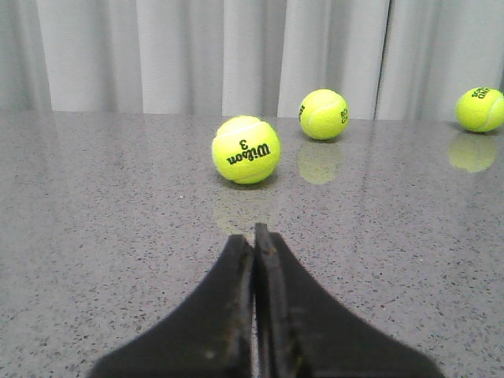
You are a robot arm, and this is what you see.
Q: Please tell me the depth of the tennis ball as seen from the camera. (in centimetres) Digits only.
A: 36.9
Q: How wide should I open the fingers to get around the tennis ball in centimetres? Digits only.
A: 7.0
